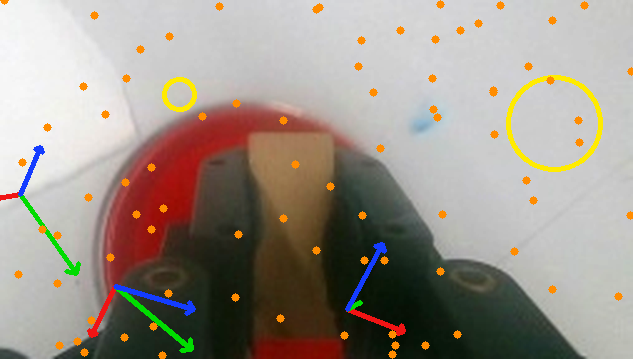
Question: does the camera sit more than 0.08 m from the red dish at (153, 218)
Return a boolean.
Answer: true

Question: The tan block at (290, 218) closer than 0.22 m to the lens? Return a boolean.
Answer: true

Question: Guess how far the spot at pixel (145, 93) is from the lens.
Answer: 0.152 m

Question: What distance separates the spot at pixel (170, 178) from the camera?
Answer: 0.133 m

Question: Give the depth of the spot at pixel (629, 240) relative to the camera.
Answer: 0.181 m

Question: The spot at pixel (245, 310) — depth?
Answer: 0.078 m

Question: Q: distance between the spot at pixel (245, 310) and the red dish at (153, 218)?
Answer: 0.060 m

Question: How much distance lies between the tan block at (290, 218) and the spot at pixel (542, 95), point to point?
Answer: 0.124 m

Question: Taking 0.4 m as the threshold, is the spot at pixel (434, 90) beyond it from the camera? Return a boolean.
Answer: false

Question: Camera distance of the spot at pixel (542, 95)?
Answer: 0.188 m

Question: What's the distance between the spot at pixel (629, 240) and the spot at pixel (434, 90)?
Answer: 0.075 m

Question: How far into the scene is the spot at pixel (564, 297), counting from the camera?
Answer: 0.169 m

